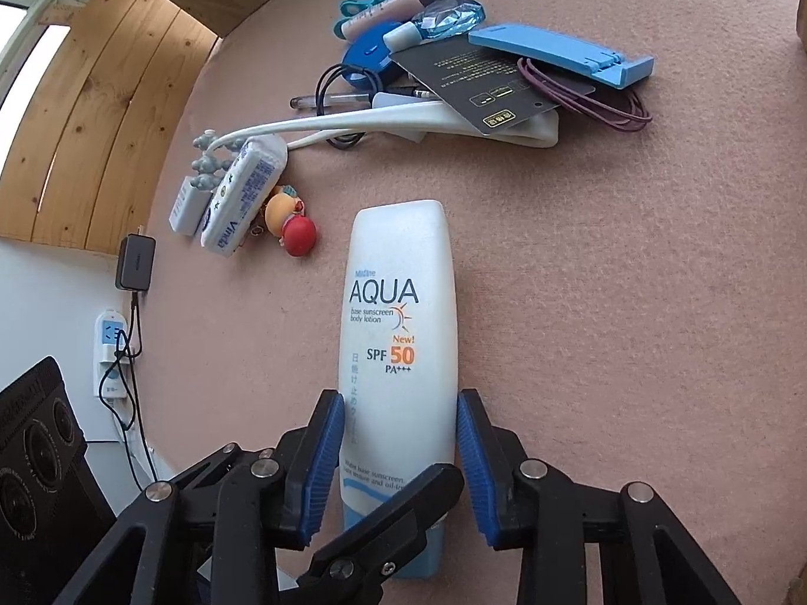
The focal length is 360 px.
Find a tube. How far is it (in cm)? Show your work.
Position in the image: (400, 262)
Opposite edges: (339, 363), (457, 363)
Size in the image = 457 - 339 = 118 px
Physical size ≈ 3.8 cm
Depth = focal length * physical size / size in the image = 360 * 3.8 / 118 = 11.6 cm
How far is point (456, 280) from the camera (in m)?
0.142
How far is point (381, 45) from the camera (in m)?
0.168
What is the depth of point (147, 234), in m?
0.397
